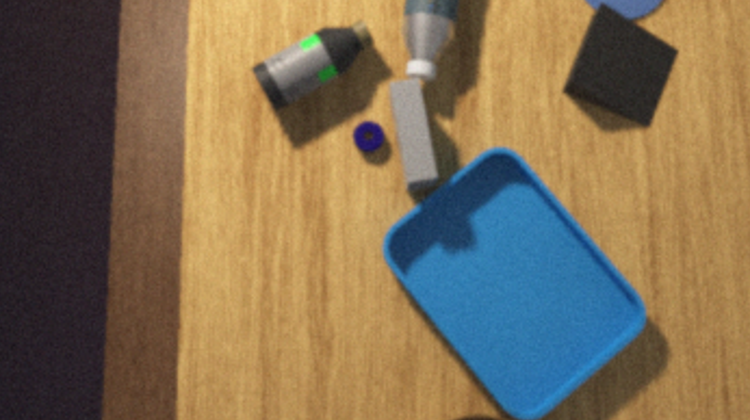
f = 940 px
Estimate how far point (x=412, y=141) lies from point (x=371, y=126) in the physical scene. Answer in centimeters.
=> 7 cm.
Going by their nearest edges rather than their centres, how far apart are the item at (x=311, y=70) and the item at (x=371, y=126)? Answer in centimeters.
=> 5 cm.
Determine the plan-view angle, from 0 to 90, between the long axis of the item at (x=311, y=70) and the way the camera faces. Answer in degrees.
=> 59°.
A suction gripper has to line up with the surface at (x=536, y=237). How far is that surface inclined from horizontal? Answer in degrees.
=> 0°.
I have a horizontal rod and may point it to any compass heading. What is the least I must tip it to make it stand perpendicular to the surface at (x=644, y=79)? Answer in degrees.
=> 65°.
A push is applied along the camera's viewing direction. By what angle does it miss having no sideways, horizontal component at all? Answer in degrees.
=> 6°.
